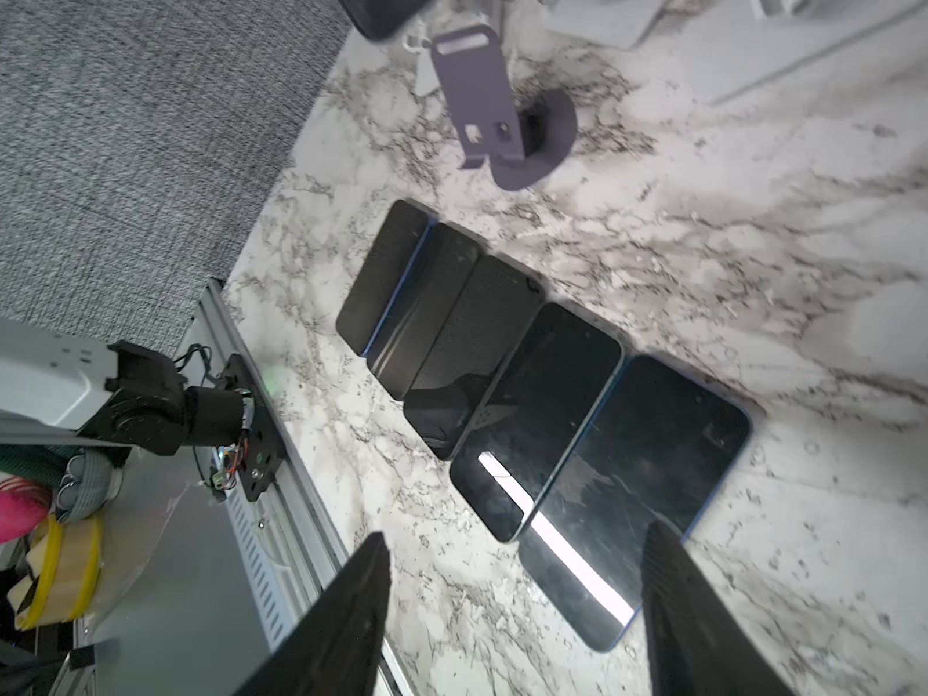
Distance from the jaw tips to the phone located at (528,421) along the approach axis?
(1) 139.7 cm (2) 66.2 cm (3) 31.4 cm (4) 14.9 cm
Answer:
4
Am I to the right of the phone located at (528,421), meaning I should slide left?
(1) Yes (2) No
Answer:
2
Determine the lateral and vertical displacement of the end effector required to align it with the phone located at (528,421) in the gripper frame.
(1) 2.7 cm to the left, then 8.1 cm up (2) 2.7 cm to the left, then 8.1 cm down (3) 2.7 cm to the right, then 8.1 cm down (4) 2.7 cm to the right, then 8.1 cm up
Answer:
3
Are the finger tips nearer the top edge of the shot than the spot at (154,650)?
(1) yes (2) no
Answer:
1
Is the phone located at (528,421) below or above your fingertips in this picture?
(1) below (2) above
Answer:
2
